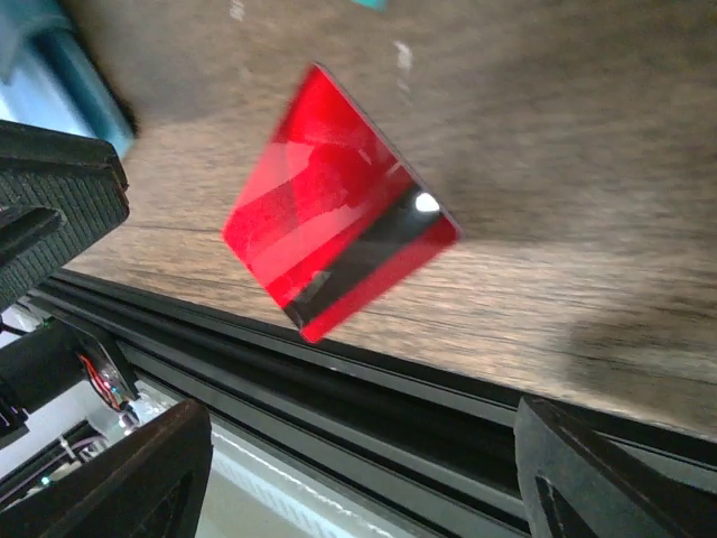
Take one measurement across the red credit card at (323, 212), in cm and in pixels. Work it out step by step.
True span ~ 5.4 cm
Edges: (268, 145), (387, 289)
Span in pixels = sqrt((387 - 268)**2 + (289 - 145)**2) = 187 px
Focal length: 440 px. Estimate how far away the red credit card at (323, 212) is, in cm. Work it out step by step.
Depth = focal length * true span / span in pixels = 440 * 5.4 / 187 = 12.7 cm
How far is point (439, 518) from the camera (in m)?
0.170
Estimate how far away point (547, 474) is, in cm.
8.5
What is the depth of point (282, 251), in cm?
14.7
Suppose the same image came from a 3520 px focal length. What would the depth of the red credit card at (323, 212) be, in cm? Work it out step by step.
Depth = focal length * true span / span in pixels = 3520 * 5.4 / 187 = 101.6 cm
